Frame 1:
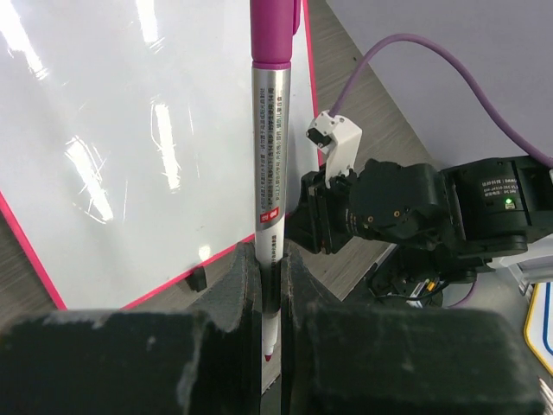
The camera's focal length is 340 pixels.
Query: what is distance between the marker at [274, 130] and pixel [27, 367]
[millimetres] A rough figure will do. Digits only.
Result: 76
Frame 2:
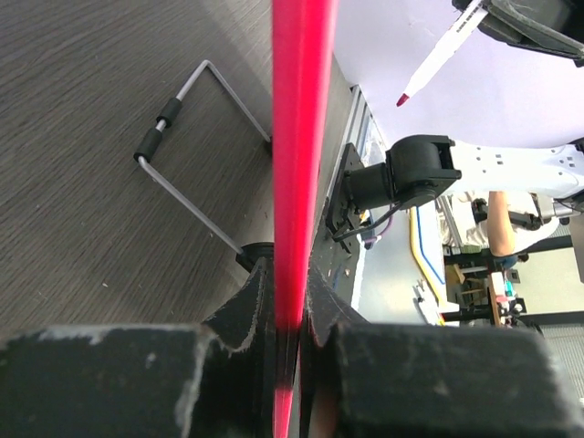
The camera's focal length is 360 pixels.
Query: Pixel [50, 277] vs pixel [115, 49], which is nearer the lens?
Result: pixel [50, 277]
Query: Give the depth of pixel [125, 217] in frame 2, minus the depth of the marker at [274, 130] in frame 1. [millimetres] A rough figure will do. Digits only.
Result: 126
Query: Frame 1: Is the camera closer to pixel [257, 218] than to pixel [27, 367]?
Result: Nope
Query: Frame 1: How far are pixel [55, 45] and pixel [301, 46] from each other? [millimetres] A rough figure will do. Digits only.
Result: 258
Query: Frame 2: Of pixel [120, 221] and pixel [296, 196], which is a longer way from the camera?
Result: pixel [120, 221]
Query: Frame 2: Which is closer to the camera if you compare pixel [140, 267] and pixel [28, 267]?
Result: pixel [28, 267]
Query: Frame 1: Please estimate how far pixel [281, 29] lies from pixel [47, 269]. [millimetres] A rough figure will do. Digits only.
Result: 287
